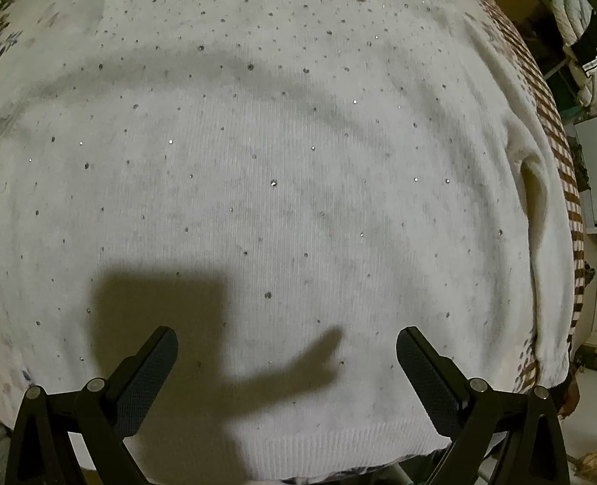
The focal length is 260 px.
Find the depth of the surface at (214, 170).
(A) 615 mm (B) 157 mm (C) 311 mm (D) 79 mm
B
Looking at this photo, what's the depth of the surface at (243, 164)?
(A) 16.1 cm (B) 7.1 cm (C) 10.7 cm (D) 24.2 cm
A
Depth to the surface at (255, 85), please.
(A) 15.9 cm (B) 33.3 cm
A
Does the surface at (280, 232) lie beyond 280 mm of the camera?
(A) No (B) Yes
A
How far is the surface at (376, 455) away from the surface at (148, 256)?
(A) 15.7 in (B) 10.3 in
B
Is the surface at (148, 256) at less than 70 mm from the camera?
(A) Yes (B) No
B
